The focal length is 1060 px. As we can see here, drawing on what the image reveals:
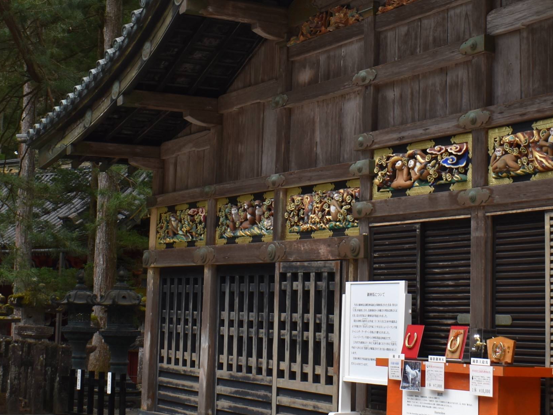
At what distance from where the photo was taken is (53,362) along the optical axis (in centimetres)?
1618

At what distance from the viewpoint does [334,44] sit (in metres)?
10.6

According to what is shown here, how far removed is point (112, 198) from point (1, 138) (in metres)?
5.60

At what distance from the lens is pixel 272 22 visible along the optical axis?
11144mm

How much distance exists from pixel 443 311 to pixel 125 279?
19660mm

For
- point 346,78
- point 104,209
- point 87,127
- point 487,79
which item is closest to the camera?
point 487,79

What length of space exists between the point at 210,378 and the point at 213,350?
0.33 meters

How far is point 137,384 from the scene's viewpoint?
19.8 meters

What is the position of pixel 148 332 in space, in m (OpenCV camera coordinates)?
(-1.65, 1.60, 13.88)

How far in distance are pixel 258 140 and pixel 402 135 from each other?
2781mm

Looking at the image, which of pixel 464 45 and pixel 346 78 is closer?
pixel 464 45

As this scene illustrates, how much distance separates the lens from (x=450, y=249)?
353 inches

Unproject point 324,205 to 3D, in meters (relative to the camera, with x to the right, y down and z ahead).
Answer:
(0.48, -0.03, 10.52)

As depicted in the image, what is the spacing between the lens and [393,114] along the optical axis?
383 inches

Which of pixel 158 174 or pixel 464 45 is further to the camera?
pixel 158 174

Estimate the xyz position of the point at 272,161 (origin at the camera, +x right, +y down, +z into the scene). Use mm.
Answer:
(-45, -501, 11435)

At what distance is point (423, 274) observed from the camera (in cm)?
924

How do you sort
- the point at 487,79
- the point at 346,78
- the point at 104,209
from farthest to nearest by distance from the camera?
the point at 104,209 > the point at 346,78 > the point at 487,79

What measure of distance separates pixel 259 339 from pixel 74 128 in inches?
151

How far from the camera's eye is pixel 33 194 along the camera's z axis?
16.8 m

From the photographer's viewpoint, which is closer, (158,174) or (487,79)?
(487,79)

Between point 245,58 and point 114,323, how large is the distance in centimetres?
450

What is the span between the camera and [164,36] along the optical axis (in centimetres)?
1119
